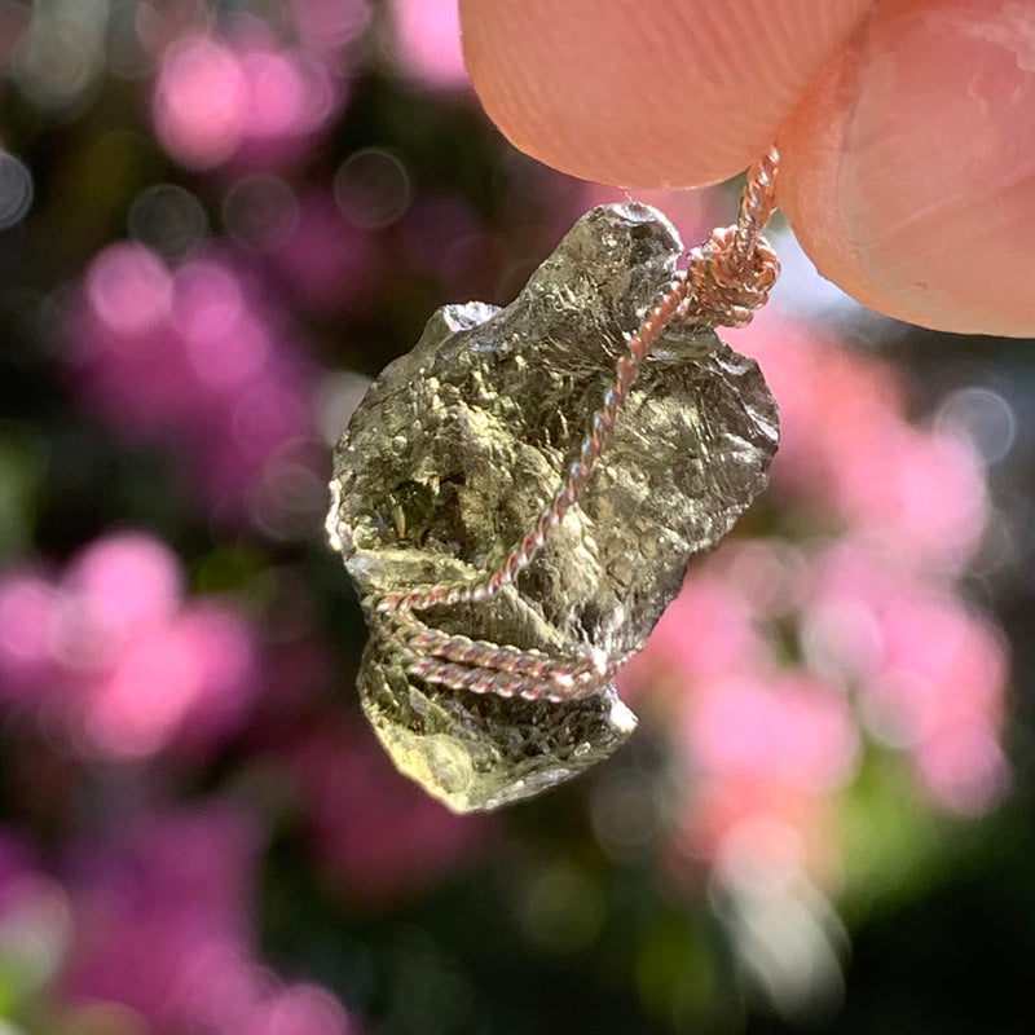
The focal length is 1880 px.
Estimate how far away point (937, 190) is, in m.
0.05
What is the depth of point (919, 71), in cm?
5.1
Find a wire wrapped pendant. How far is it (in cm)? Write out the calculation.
Pixel: (550, 497)
Endpoints: (410, 771), (773, 155)
Size in the image = sqrt((773 - 410)**2 + (771 - 155)**2) = 715 px
Physical size ~ 2.2 cm
Depth = focal length * physical size / size in the image = 1880 * 2.2 / 715 = 5.8 cm
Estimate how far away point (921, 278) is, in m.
0.05
